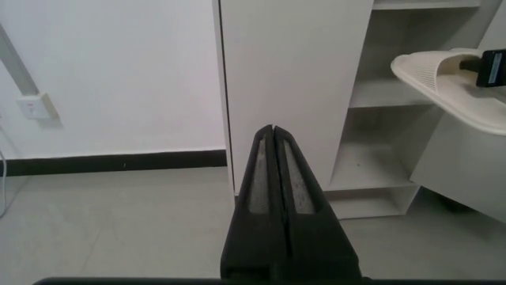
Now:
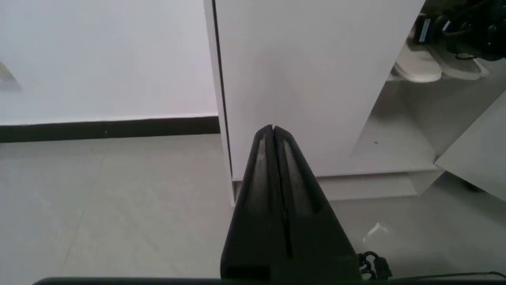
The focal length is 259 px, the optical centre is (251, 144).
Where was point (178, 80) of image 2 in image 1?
[191, 118]
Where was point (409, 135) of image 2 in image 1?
[385, 159]
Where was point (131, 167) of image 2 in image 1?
[146, 194]
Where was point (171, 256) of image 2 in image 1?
[181, 270]
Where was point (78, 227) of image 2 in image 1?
[97, 245]
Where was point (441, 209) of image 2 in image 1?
[424, 226]
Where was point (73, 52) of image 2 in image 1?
[110, 96]
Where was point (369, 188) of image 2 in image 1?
[358, 208]
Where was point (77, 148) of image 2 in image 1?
[99, 178]
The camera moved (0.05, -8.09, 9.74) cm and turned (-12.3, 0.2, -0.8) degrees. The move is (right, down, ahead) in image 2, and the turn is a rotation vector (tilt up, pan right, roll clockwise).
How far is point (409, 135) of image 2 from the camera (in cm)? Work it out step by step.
Match in image 1: (385, 159)
Lens distortion: small
With the camera's turn undone = (385, 159) rotated by (12.3, -0.2, 0.8) degrees = (385, 105)
Disparity in y = 105 - 135 = -30 px
Pixels from centre = 105 - 144 = -39 px
Depth = (focal length * move down - pixels from centre * move ahead) / disparity = (259 * (-8.09) - (-39) * 9.74) / (-30) = (-2095.31 - (-379.86)) / (-30) = -1715.45 / (-30) = 57.2 cm
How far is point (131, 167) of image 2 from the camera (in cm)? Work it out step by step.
Match in image 1: (146, 194)
Lens distortion: small
With the camera's turn undone = (146, 194) rotated by (12.3, -0.2, 0.8) degrees = (146, 136)
Disparity in y = 136 - 167 = -31 px
Pixels from centre = 136 - 144 = -8 px
Depth = (focal length * move down - pixels from centre * move ahead) / disparity = (259 * (-8.09) - (-8) * 9.74) / (-31) = (-2095.31 - (-77.92)) / (-31) = -2017.39 / (-31) = 65.1 cm
